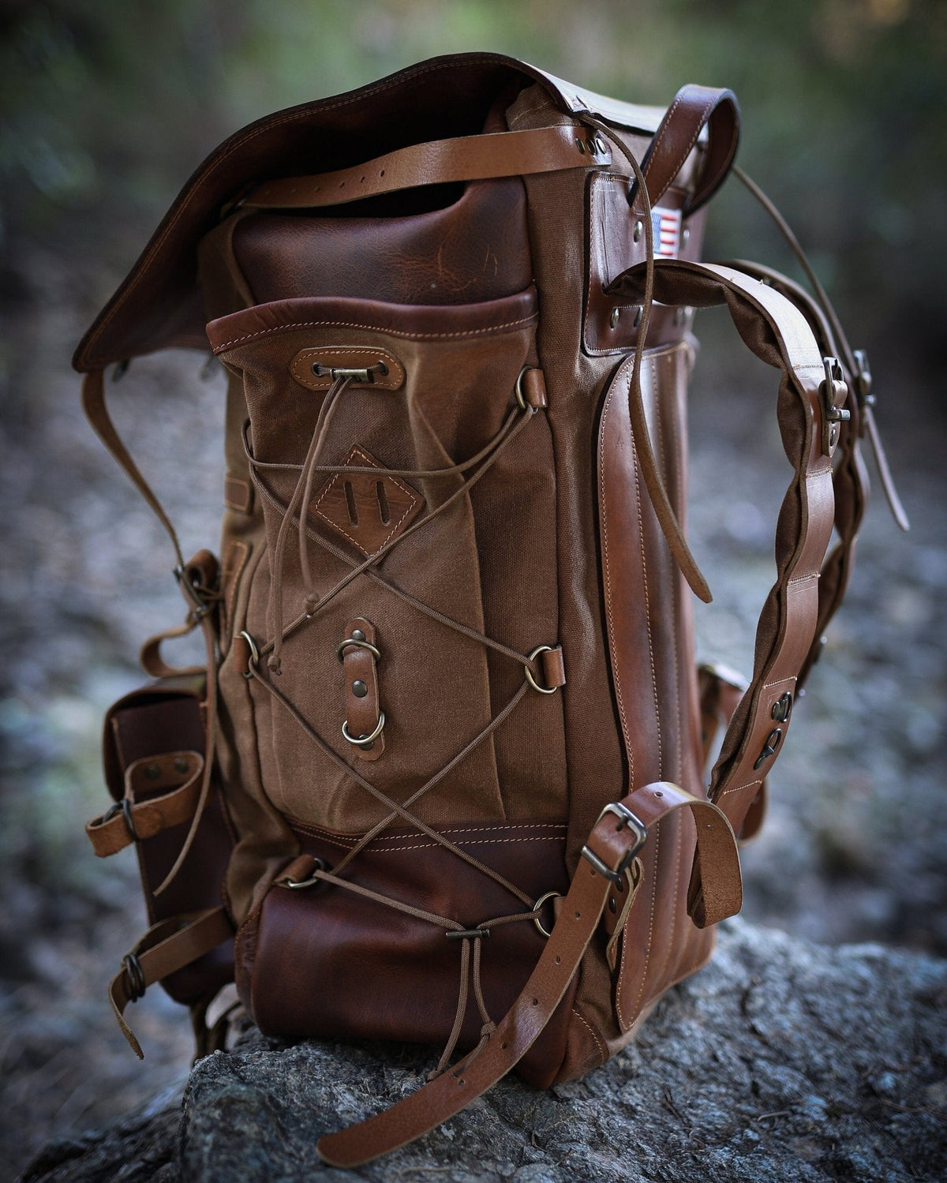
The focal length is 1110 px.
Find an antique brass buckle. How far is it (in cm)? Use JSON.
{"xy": [629, 852], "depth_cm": 49.0}
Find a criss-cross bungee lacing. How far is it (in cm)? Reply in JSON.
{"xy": [433, 613], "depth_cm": 51.9}
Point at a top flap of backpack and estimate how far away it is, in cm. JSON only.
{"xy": [294, 153], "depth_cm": 54.8}
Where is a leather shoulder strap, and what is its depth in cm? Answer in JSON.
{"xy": [797, 505], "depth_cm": 51.4}
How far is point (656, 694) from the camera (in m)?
0.555
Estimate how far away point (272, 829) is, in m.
0.601
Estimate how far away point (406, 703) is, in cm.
53.3
